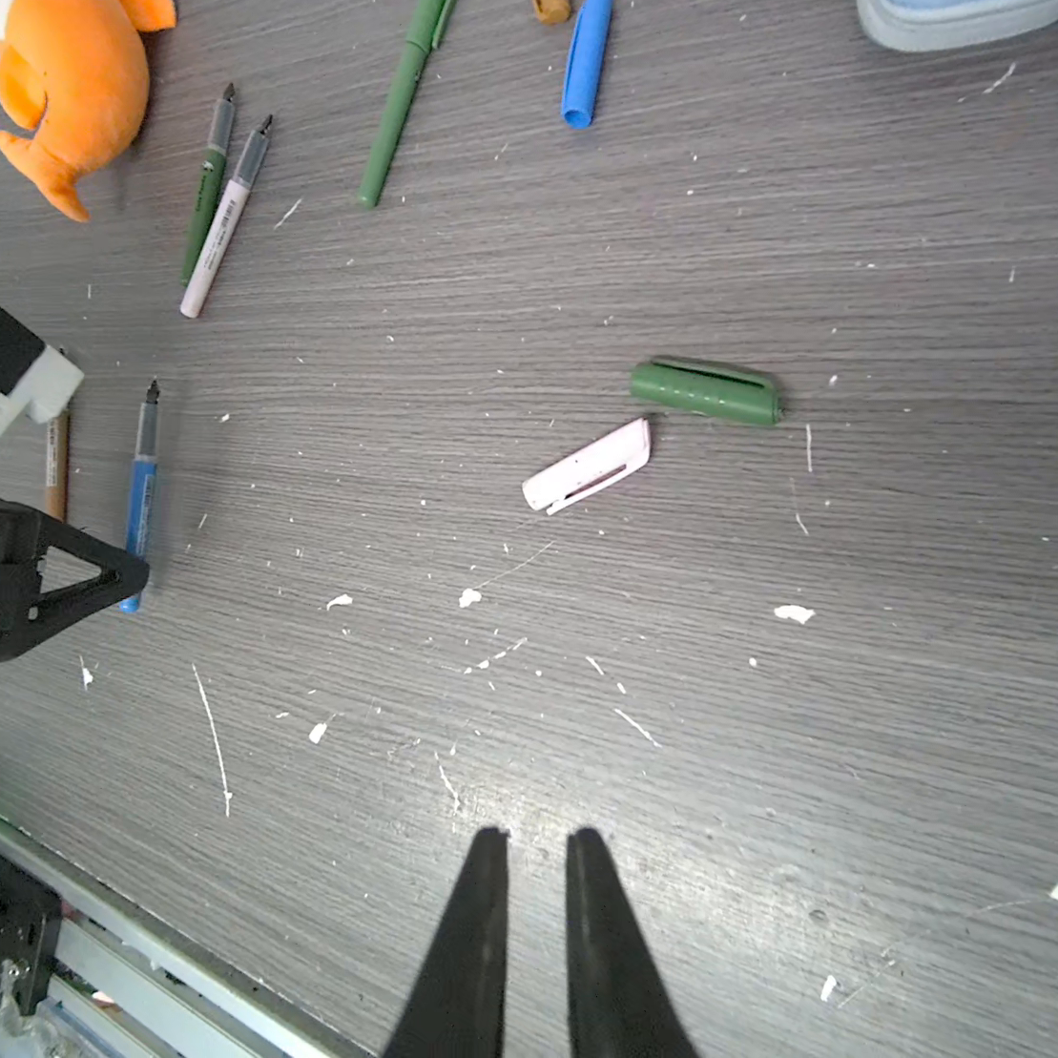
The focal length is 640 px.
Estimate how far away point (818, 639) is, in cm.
22.7
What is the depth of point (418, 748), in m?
0.292
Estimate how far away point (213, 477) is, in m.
0.372
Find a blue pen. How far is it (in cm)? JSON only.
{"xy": [152, 400], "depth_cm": 39.0}
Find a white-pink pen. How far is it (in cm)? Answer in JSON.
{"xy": [234, 201], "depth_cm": 38.5}
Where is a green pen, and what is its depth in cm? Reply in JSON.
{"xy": [228, 110], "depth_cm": 40.1}
